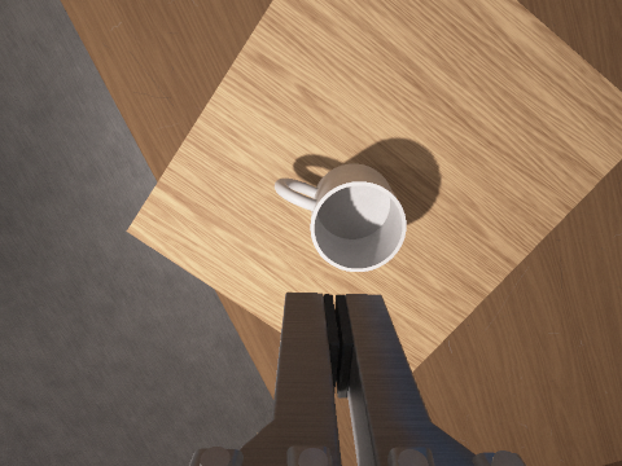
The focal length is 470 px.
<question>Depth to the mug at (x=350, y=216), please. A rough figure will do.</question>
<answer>44 centimetres</answer>
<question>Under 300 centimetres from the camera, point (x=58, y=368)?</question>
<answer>yes</answer>
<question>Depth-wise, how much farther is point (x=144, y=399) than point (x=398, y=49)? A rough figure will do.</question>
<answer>91 centimetres</answer>
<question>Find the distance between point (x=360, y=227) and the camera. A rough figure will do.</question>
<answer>44 centimetres</answer>
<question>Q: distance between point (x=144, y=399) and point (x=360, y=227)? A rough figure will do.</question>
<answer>111 centimetres</answer>
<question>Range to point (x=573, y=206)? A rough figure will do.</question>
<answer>44 centimetres</answer>
